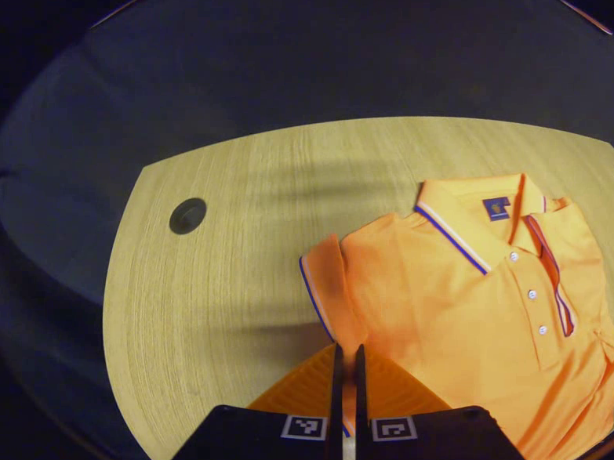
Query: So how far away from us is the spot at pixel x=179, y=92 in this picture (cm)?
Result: Roughly 26.2 cm from the viewpoint.
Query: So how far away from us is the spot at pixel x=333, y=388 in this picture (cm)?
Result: Roughly 8.6 cm from the viewpoint.
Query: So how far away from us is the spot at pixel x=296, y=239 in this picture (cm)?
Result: Roughly 25.1 cm from the viewpoint.
